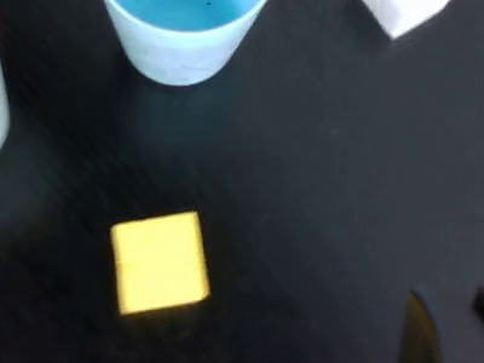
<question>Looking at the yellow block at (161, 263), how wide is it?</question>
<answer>about 4.1 cm</answer>
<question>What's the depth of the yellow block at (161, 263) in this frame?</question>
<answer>about 33.2 cm</answer>
